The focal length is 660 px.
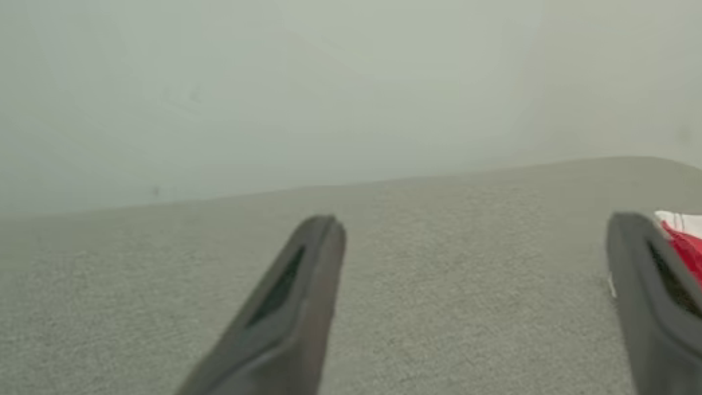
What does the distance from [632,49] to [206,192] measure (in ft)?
1.825

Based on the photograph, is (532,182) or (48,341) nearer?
(48,341)

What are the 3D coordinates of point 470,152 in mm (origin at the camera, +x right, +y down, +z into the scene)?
(136, -51, 755)

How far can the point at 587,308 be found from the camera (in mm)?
348

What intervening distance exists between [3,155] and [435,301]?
363 mm

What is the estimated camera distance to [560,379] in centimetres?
29.2

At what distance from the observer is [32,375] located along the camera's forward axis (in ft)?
0.846

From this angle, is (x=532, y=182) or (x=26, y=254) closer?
(x=26, y=254)

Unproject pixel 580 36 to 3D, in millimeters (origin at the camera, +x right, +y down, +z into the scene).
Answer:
(271, -190, 749)

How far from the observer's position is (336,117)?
2.118 ft

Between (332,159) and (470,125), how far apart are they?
0.560 ft

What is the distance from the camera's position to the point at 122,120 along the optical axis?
553mm

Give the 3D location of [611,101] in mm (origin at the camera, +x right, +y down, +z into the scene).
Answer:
(343, -125, 835)

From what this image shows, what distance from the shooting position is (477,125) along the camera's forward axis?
2.421ft

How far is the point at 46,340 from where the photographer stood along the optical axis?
0.277 metres

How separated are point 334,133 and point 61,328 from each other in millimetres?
399

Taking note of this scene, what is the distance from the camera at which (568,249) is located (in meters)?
0.412

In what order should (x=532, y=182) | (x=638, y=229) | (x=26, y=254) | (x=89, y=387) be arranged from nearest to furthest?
(x=638, y=229)
(x=89, y=387)
(x=26, y=254)
(x=532, y=182)

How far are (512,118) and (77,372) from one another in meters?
0.597

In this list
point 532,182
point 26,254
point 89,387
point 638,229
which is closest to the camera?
point 638,229

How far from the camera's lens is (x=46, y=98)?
52.0 centimetres

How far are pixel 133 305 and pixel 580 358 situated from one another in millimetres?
201
